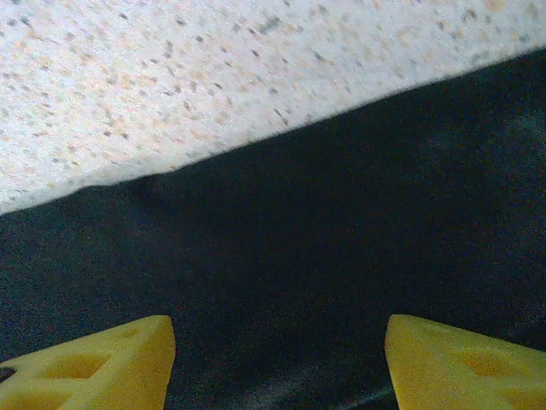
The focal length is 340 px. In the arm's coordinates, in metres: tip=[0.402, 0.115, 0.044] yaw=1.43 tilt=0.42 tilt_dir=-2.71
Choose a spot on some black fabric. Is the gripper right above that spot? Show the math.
Black fabric: at (279, 248)
Going straight down, the gripper lands at: (297, 297)
Error right in the image ≈ -0.006 m
Error up in the image ≈ 0.017 m
Image right, in the arm's axes = (cos(yaw), sin(yaw)) = (cos(1.43), sin(1.43)) = (0.140, 0.990)
Image up, in the arm's axes = (-sin(yaw), cos(yaw)) = (-0.990, 0.140)
Move = error right · image right + error up · image up = -0.006 · (0.140, 0.990) + 0.017 · (-0.990, 0.140) = (-0.018, -0.004) m
New position = tip + move = (0.402, 0.115) + (-0.018, -0.004) = (0.384, 0.111) m
Distance to move = √((-0.018)² + (-0.004)²) = 0.018 m
Lined up (within 0.02 m)? 0.018 < 0.02, so yes
